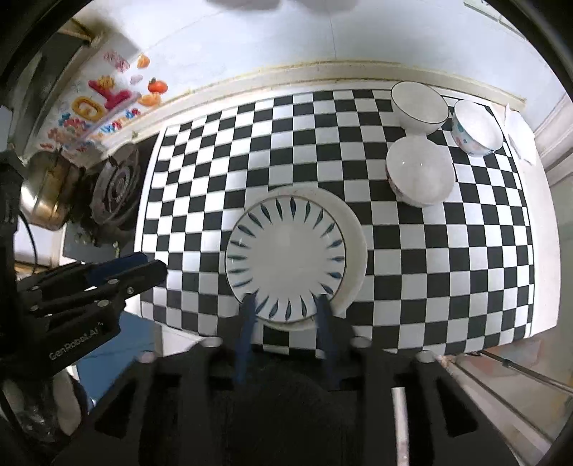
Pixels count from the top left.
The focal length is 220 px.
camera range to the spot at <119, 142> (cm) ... 58.6
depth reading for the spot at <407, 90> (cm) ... 29.7
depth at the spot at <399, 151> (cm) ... 30.2
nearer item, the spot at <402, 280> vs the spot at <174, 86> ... spot at <402, 280>
